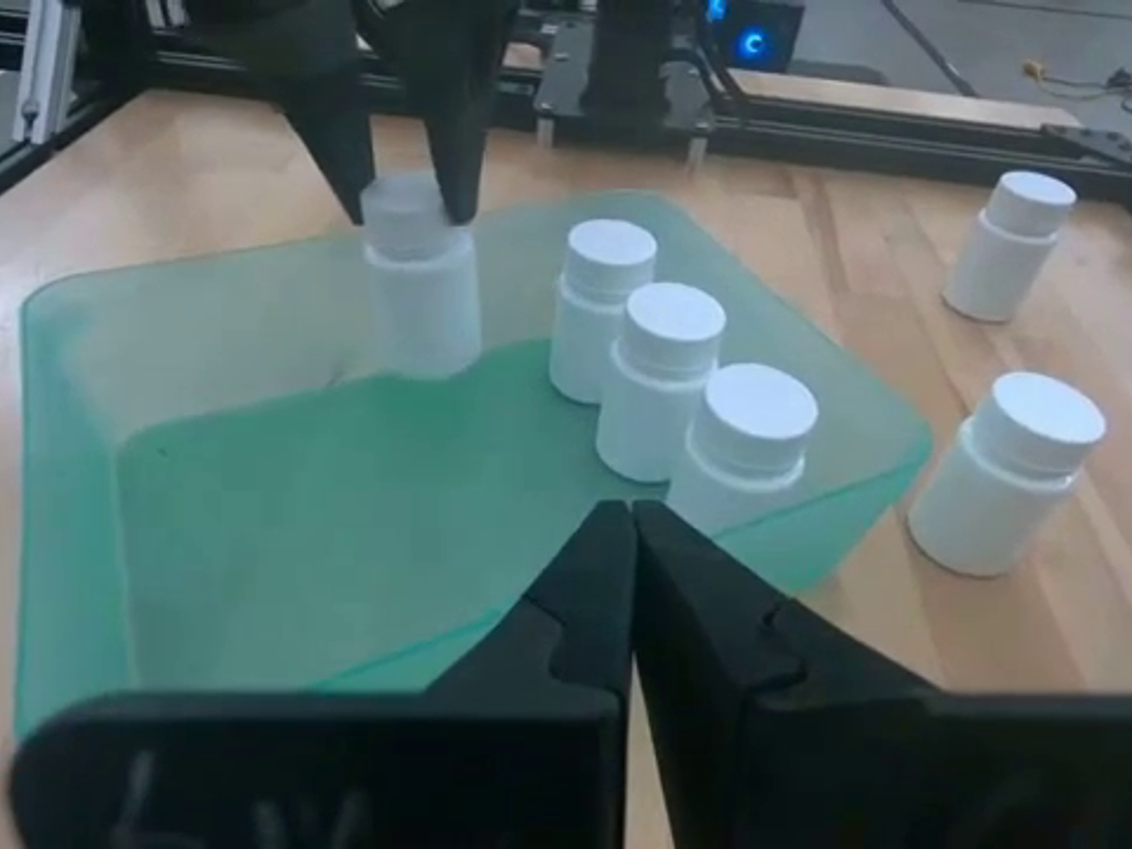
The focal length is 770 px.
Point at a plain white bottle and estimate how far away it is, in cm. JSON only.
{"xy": [1003, 479], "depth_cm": 25.8}
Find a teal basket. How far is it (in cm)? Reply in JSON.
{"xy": [303, 510], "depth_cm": 28.3}
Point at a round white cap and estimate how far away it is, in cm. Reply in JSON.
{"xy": [1036, 425], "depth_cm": 24.8}
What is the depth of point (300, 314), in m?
0.310
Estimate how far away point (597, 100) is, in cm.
53.6
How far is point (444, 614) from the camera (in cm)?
25.6
